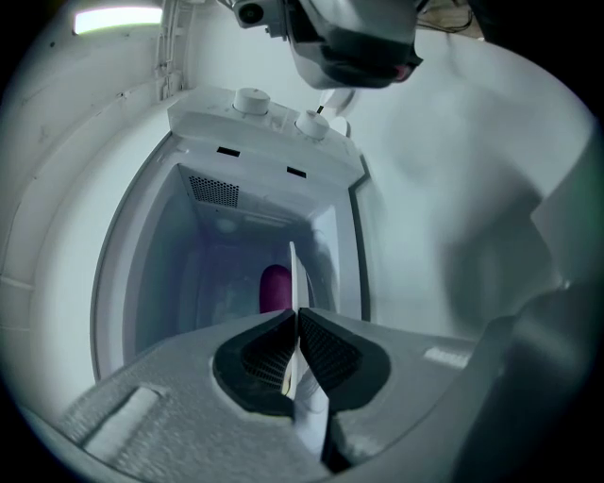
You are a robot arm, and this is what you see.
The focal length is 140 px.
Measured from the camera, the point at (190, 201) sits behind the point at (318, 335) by 6.4 centimeters.
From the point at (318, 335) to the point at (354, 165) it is 19.3 centimeters.
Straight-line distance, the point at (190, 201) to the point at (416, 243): 25.3 centimeters.
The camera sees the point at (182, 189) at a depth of 12.2 centimeters.
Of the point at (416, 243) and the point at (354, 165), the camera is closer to the point at (416, 243).
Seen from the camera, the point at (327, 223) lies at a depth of 18.1 centimeters.
